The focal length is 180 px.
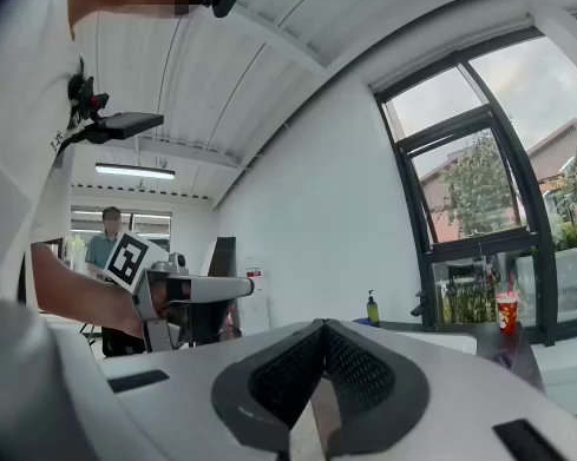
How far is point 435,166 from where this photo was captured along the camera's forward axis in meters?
0.952

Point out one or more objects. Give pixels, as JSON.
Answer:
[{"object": "person", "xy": [102, 242]}]

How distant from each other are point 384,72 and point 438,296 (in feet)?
6.088

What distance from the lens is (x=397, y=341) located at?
68 millimetres

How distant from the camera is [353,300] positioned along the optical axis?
3.634 ft

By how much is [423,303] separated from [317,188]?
3.787ft

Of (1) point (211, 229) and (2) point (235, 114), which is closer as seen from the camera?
(2) point (235, 114)

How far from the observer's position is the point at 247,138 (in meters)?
2.246

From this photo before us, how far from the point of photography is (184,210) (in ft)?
12.080

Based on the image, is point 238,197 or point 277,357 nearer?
point 277,357

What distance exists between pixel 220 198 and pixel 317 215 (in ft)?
8.922

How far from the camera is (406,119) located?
44.80 inches

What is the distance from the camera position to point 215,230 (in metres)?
3.887

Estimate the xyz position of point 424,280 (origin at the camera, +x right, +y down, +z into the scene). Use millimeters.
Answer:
(852, 321, 903)

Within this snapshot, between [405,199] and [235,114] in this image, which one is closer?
[405,199]

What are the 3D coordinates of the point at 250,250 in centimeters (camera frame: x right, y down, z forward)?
(-52.1, 27.3, 246.6)

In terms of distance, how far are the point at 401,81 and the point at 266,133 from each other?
4.985 feet

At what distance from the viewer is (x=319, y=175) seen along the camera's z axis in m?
1.463
